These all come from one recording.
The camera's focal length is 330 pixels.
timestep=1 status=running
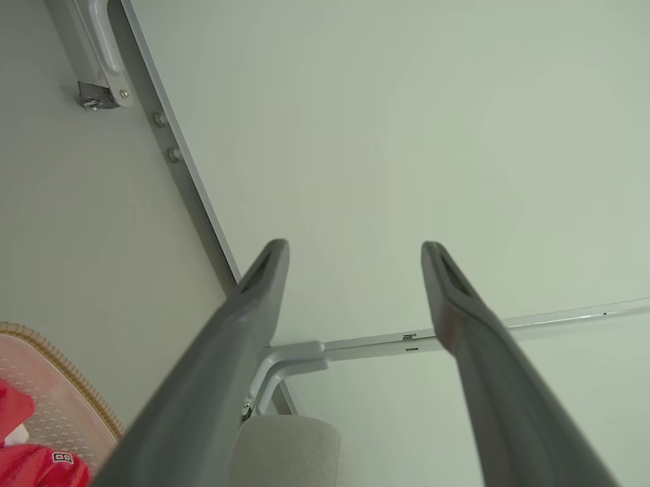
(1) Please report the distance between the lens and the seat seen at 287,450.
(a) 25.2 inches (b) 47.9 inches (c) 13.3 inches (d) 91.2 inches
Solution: a
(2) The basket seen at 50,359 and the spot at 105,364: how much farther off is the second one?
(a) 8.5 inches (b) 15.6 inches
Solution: a
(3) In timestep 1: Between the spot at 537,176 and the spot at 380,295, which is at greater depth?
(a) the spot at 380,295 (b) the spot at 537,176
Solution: a
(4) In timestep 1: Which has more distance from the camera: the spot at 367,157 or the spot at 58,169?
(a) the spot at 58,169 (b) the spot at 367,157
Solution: b
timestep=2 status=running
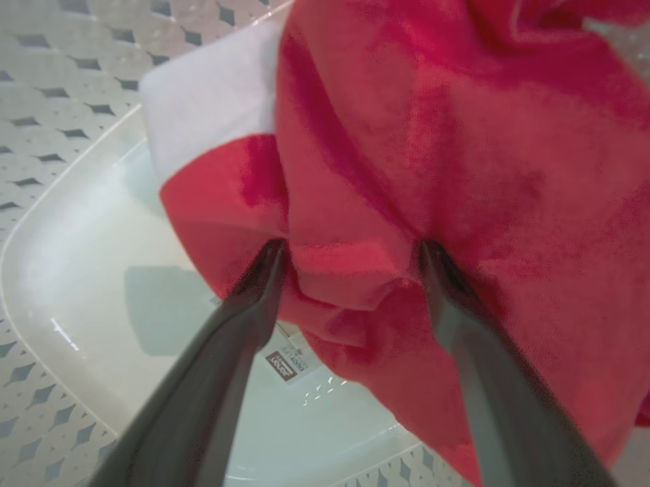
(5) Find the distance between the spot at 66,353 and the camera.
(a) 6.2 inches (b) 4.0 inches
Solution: a
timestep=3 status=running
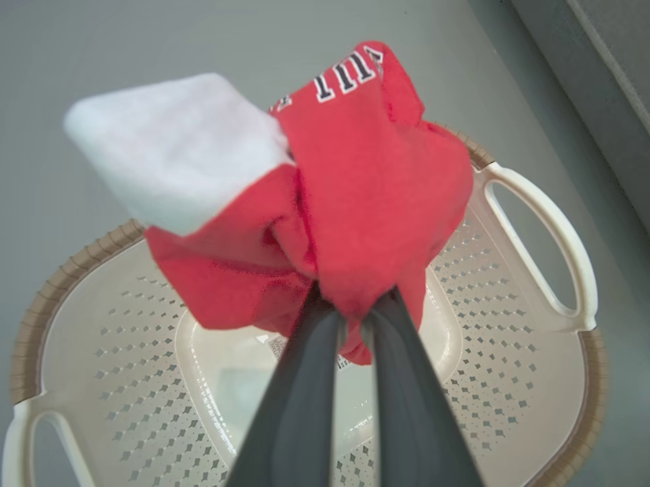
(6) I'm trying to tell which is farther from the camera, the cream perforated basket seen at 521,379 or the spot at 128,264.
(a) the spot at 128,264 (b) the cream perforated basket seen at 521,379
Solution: b
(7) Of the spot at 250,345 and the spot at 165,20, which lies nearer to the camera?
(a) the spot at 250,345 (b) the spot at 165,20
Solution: a
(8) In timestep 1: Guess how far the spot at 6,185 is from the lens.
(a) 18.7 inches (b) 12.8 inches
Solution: a
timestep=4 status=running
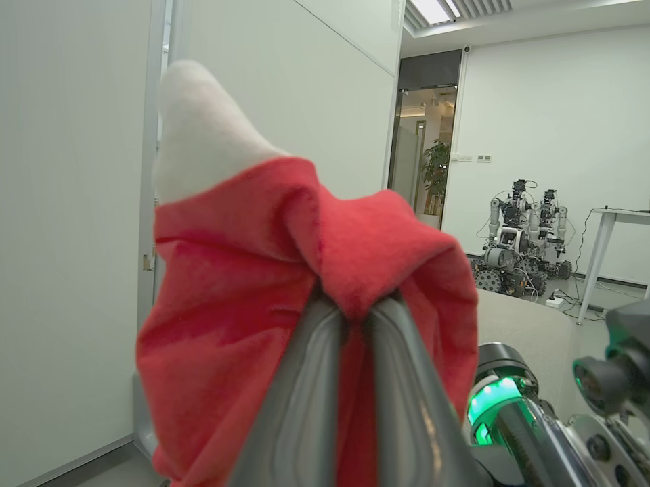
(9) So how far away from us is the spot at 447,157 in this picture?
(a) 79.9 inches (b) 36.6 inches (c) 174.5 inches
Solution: c
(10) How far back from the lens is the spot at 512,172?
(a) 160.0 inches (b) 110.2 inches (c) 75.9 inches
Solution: a
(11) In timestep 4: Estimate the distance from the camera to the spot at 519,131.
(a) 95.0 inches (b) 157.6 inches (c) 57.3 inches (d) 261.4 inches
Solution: b
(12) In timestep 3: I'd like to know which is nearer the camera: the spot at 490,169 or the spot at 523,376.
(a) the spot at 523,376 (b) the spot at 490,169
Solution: b
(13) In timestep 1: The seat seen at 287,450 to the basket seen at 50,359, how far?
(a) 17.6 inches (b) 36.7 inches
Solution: a
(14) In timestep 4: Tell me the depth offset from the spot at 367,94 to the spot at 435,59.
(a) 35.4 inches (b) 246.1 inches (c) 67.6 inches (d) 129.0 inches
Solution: d
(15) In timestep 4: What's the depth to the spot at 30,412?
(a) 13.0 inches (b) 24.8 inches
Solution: b
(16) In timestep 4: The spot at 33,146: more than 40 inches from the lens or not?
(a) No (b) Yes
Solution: a
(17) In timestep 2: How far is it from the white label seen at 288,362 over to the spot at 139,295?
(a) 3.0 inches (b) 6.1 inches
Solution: a
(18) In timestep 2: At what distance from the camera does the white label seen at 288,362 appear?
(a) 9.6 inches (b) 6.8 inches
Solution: b
